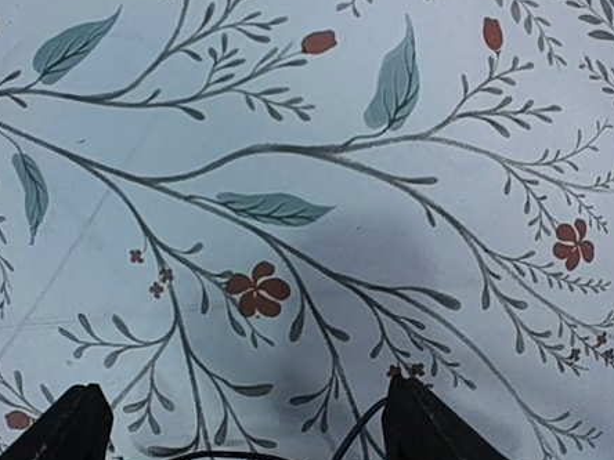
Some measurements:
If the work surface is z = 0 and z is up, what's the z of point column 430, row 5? It's 0 mm up.
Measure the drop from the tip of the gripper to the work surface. The tips are 27 mm up.
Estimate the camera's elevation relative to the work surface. The camera is at 123 mm.
